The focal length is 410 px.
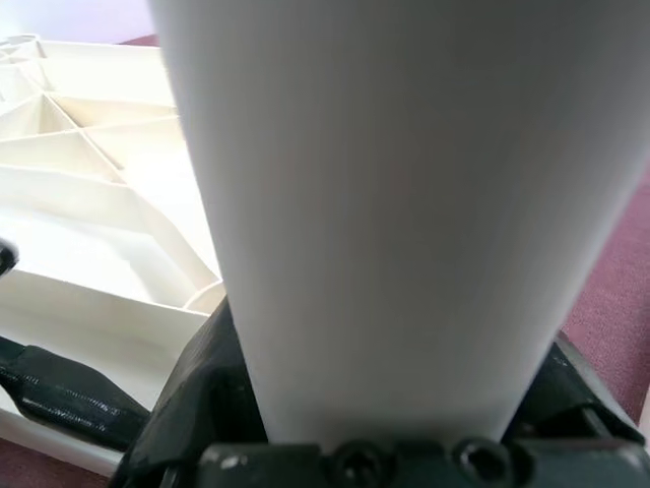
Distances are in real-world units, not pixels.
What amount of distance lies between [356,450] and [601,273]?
21.4cm

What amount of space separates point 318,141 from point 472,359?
4.0 centimetres

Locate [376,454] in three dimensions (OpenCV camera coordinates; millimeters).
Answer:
(8, 32, 60)

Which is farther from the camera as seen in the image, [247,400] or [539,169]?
[247,400]

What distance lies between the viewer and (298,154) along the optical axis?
0.150 ft

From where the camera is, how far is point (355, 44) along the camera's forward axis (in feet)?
0.12

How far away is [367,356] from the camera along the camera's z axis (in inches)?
2.39

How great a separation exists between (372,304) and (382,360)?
11 mm

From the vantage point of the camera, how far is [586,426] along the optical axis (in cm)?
6.6

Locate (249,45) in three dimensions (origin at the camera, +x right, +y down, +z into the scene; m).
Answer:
(-0.007, -0.019, 0.041)

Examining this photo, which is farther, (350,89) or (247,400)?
(247,400)

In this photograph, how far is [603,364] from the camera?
6.96 inches

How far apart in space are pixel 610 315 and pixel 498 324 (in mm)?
182

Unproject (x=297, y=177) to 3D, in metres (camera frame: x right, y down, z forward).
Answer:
(-0.003, -0.007, 0.047)

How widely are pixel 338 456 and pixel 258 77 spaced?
5.2cm

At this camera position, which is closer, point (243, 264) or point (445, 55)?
point (445, 55)

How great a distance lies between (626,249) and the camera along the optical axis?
23.6cm

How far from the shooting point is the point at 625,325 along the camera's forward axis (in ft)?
0.63

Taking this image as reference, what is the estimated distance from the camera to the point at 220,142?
0.164 feet

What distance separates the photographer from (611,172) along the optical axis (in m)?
0.05
